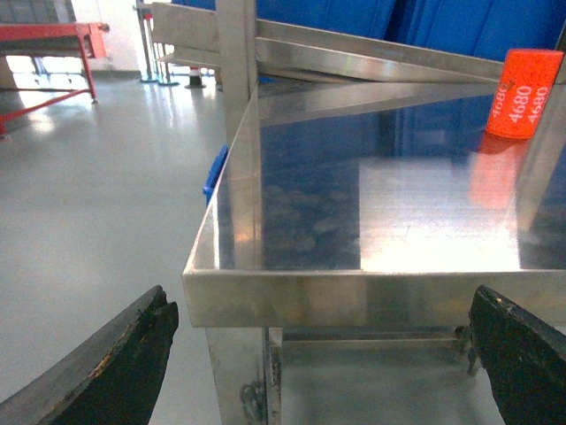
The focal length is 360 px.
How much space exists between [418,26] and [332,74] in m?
0.207

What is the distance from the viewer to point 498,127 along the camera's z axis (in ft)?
1.285

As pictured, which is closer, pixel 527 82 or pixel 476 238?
pixel 476 238

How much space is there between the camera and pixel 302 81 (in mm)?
667

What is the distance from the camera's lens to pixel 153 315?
0.087 metres

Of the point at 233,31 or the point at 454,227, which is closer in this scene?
the point at 454,227

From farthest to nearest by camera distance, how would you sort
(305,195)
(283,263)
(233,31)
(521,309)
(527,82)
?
(233,31)
(527,82)
(305,195)
(283,263)
(521,309)

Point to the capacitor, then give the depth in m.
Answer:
[523,94], 0.361 m

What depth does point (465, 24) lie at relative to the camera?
699mm

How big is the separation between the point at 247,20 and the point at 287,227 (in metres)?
0.522

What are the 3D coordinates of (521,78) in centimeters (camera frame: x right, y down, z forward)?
(23.5, -14.4, 35.7)

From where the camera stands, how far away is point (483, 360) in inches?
3.77

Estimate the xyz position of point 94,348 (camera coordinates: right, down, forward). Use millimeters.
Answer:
(-39, 26, 72)

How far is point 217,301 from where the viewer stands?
7.93 inches

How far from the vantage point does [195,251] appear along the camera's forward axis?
207 millimetres

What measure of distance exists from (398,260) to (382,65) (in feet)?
1.884

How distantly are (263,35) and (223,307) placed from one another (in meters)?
0.621

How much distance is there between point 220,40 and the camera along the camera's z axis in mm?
623
